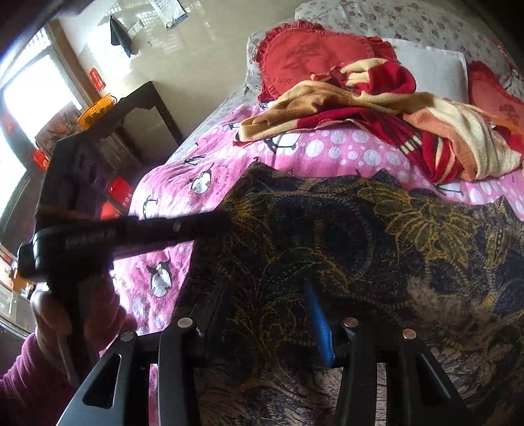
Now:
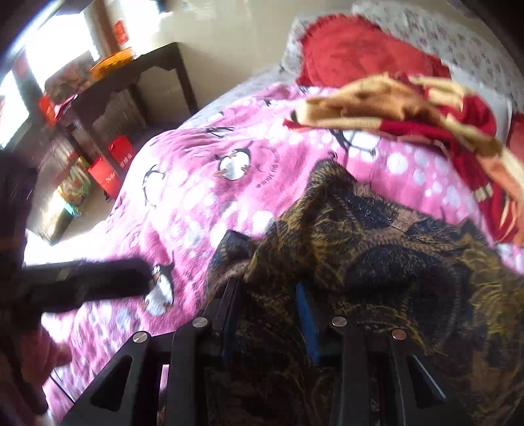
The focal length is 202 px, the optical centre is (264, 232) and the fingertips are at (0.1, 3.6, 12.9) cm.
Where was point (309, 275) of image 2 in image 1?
[244, 232]
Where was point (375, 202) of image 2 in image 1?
[288, 178]
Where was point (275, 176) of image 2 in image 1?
[227, 184]
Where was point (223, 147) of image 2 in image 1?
[195, 172]
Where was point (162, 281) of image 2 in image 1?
[163, 273]
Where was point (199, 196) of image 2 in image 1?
[180, 209]
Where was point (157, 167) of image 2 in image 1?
[151, 197]
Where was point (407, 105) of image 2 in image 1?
[315, 100]
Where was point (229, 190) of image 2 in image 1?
[199, 201]
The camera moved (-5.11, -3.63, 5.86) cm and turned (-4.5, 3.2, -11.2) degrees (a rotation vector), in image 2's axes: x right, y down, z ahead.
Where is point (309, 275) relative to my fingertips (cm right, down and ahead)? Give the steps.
Match in image 1: (244, 232)
Lens distortion: small
With the camera's turn undone = (244, 232) rotated by (4.5, -3.2, 11.2) degrees = (234, 211)
Shift in x = 234 - 309 = -75 px
Pixels from centre = 234 - 264 = -30 px
Depth = (focal length * move right - pixels from centre * move ahead) / shift = (202 * (-5.11) - (-30) * 5.86) / (-75) = (-1032.22 - (-175.8)) / (-75) = -856.42 / (-75) = 11.4 cm
Right of the camera: about 2.7 cm
Down from the camera: about 2.5 cm
From the fingertips = (right, down, depth) - fingertips = (2.7, 2.5, 11.4) - (0.1, 3.6, 12.9) = (2.6, -1.1, -1.5) cm
If I closed now, would that point be between the fingertips? maybe
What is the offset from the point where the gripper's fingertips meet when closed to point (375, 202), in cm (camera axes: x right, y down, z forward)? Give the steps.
Match in image 1: (288, 178)
Lens distortion: too large to triangulate
Depth by eye: about 11.3 cm
Right of the camera: about 7.0 cm
Down from the camera: about -1.9 cm
From the fingertips = (right, down, depth) - fingertips = (7.0, -1.9, 11.3) - (0.1, 3.6, 12.9) = (6.9, -5.5, -1.6) cm
If I closed now, would that point be between the fingertips? no
